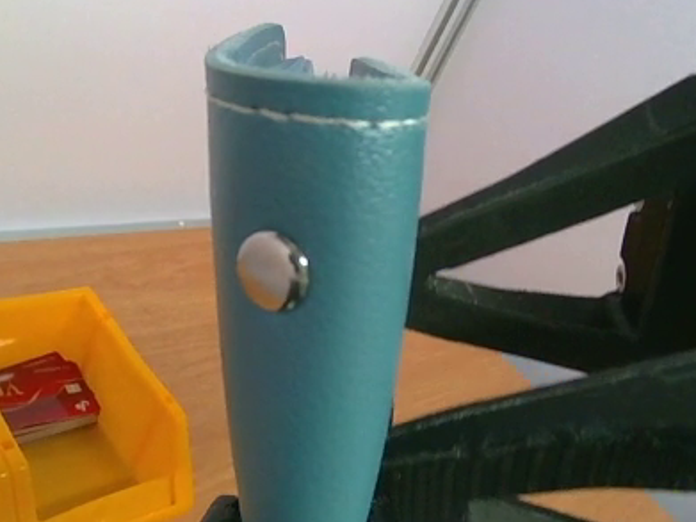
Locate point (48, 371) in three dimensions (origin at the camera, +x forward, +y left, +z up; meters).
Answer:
(0.508, 0.226, -0.083)

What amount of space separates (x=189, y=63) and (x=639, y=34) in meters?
0.48

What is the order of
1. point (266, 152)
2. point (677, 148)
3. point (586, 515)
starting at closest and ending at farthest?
point (266, 152), point (677, 148), point (586, 515)

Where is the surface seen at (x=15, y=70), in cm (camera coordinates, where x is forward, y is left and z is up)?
(58.2, 28.5, 16.3)

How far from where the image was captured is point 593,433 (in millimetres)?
83

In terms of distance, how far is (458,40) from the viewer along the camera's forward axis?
912 millimetres

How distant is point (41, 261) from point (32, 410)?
0.21 m

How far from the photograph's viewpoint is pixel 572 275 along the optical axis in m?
0.83

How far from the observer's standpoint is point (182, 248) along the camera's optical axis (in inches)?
29.91

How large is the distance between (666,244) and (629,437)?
0.219 ft

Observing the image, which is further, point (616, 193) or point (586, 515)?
point (586, 515)

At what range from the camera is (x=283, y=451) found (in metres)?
0.06

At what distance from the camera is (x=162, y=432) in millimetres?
462

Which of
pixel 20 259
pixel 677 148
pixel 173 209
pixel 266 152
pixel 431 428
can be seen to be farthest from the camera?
pixel 173 209

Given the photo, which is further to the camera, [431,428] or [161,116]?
[161,116]

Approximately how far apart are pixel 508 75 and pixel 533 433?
842 millimetres

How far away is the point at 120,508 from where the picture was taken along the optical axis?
422 mm

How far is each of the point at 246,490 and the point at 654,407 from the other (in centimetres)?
4.8

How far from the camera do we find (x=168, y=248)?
74.8 cm

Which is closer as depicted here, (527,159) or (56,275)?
(56,275)

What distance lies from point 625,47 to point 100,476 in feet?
2.24

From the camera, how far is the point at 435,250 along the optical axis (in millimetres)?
135

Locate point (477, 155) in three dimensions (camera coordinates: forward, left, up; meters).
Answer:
(0.908, -0.164, 0.133)
